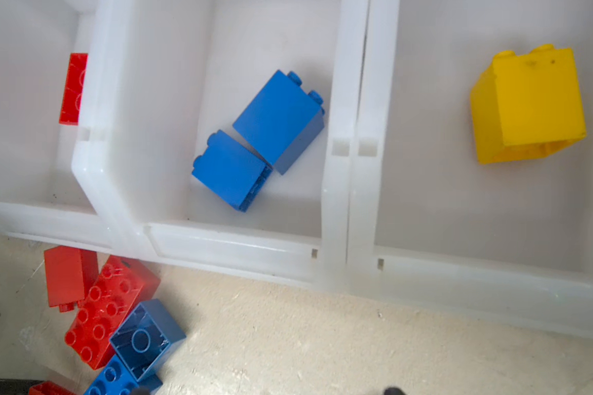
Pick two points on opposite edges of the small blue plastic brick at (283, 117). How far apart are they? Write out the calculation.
Real size ~ 3.9 cm
Opposite edges: (255, 150), (305, 93)
Size in pixels = sqrt((305 - 255)**2 + (150 - 93)**2) = 76 px
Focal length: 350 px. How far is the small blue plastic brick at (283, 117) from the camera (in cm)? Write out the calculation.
Distance from the camera = focal length * real size / size in pixels = 350 * 3.9 / 76 = 18.0 cm
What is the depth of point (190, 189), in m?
0.232
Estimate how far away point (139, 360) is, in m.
0.216
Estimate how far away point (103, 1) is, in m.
0.171
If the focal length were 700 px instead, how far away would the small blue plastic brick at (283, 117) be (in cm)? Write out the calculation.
Distance from the camera = focal length * real size / size in pixels = 700 * 3.9 / 76 = 35.9 cm
